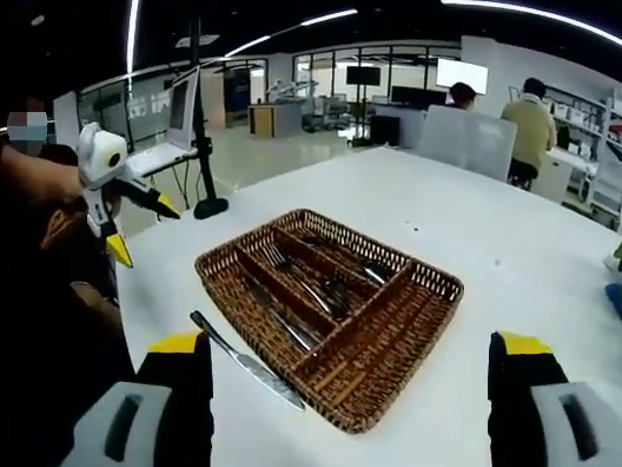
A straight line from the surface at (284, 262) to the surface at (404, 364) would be 0.262 meters long.
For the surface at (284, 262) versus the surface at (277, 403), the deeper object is the surface at (284, 262).
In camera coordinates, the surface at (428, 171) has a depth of 0.846 meters.
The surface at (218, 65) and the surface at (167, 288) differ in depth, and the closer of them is the surface at (167, 288).
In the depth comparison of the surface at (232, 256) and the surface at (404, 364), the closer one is the surface at (404, 364).
